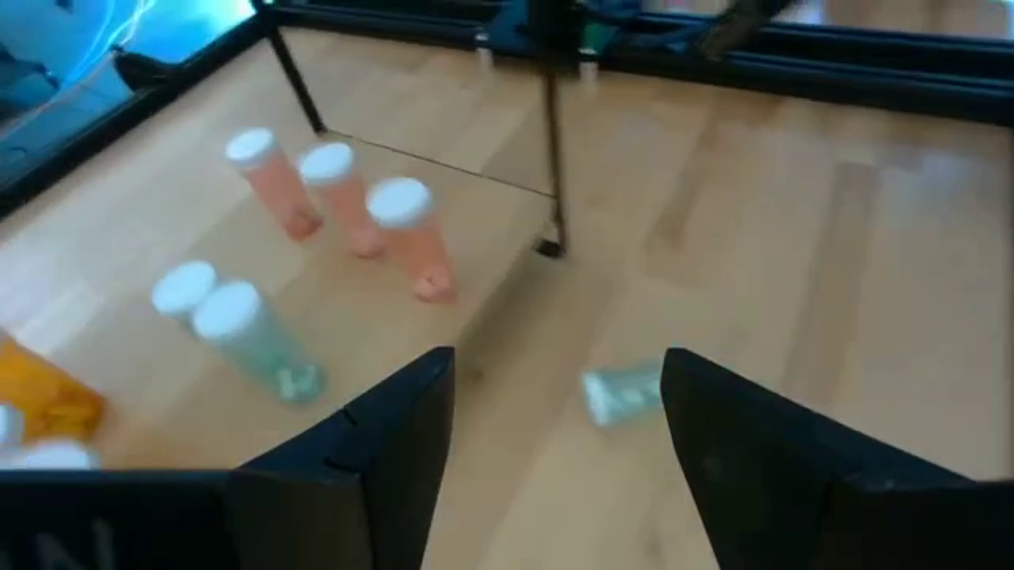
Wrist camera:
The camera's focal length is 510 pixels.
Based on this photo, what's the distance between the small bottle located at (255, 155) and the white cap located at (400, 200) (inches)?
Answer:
3.9 in
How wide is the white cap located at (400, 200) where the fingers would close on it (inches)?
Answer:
1.1 in
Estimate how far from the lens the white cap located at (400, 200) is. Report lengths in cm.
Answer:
22.0 cm
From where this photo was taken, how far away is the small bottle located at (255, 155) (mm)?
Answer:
263 mm
